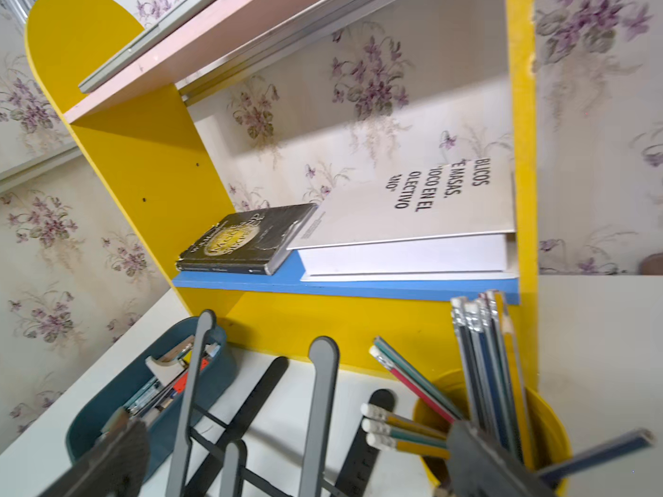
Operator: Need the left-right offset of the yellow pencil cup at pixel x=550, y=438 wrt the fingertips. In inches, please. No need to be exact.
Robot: Something like 7 inches right.
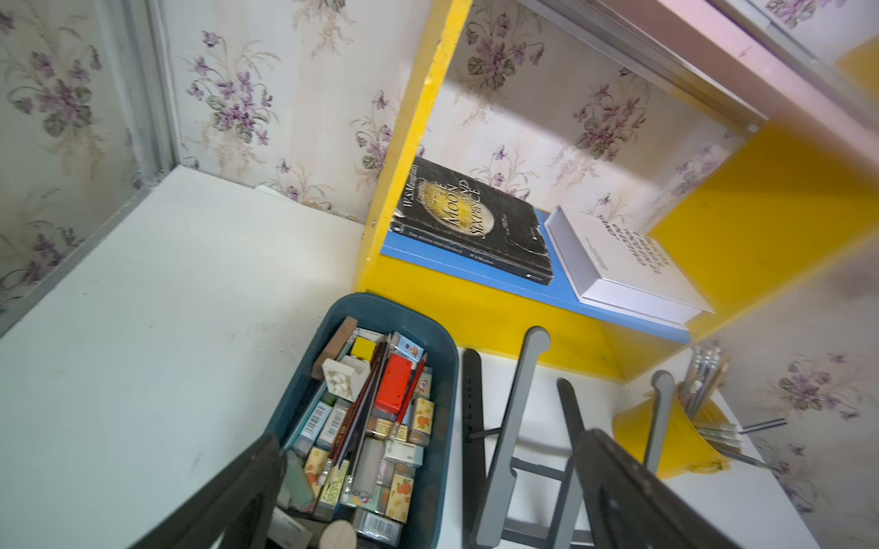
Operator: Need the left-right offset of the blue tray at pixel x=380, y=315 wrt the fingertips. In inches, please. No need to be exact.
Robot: Something like 3 inches left.
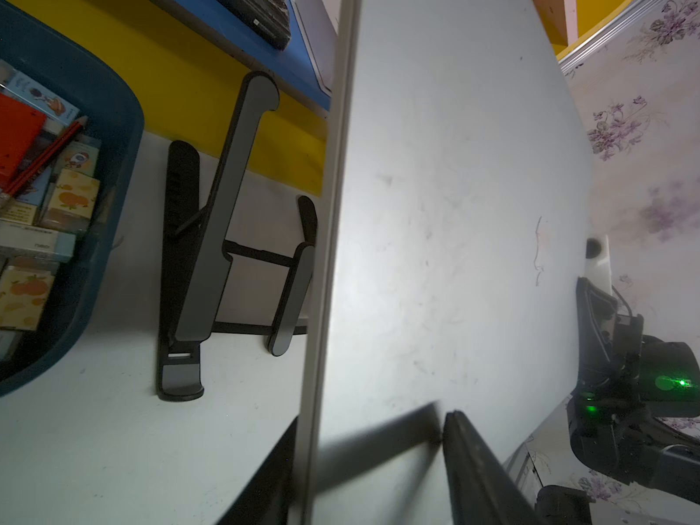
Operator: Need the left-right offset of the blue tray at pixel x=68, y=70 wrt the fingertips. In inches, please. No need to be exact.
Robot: Something like 10 inches left.
